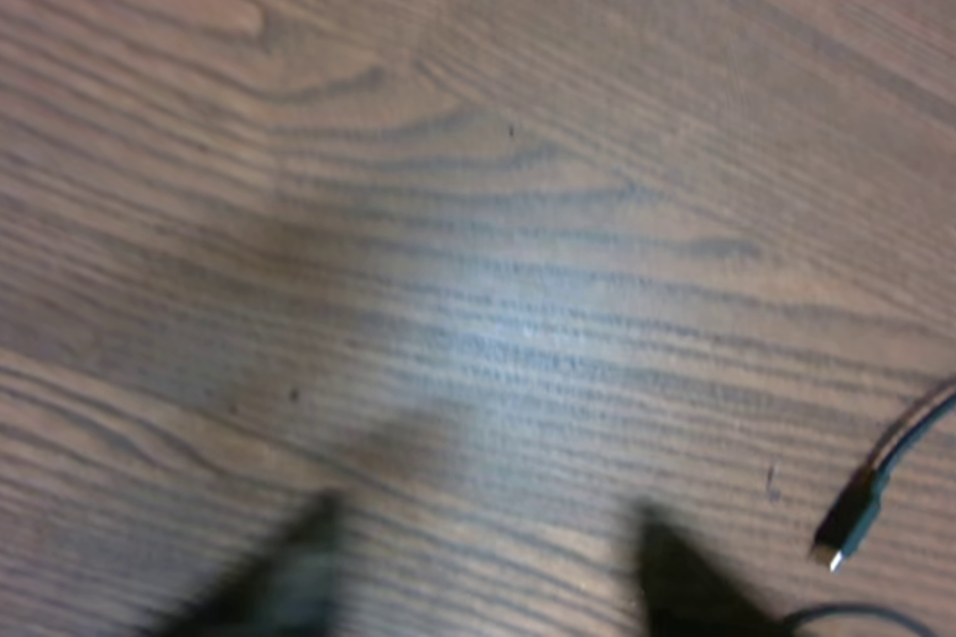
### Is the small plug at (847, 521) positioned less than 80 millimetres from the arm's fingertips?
No.

